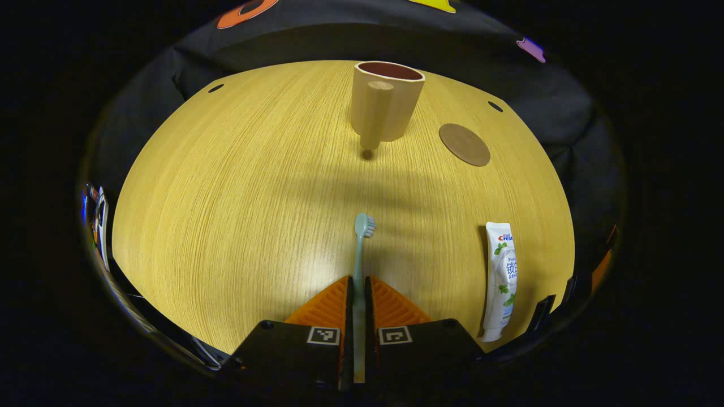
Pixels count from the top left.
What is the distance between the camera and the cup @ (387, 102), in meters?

0.123m

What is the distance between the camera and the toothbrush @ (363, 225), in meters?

0.157m

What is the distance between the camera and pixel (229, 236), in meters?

0.147m

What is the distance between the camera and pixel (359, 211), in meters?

0.171m

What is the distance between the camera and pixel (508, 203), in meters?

0.192m

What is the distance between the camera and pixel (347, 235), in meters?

0.160m

